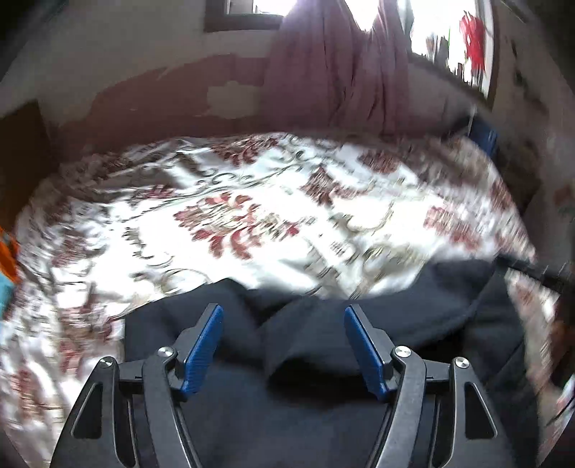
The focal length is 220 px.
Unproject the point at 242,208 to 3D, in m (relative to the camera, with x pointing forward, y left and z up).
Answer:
(0.360, 0.068, 0.068)

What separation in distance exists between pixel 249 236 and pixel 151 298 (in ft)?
0.54

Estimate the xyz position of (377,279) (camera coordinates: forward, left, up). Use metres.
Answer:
(0.330, -0.151, -0.047)

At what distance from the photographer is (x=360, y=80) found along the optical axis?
69.0 cm

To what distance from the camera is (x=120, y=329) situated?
186 millimetres

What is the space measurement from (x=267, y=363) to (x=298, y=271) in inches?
6.12

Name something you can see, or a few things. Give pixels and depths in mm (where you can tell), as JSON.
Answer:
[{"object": "dark navy garment", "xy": [323, 345], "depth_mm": 177}, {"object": "bright window", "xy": [449, 28]}, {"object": "maroon curtain", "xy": [334, 72], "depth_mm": 672}]

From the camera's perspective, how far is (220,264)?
0.913 feet

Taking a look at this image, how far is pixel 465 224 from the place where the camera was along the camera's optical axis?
35.2cm

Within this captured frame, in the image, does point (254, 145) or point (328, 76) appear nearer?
point (254, 145)

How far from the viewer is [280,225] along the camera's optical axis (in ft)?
1.15

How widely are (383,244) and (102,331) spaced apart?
43.4cm

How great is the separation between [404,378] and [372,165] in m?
0.69

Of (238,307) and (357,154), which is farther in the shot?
(357,154)

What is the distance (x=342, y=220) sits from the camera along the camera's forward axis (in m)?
0.42

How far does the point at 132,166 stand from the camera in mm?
527

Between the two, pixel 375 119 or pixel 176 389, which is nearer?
pixel 176 389

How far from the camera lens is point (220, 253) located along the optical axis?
11.42 inches
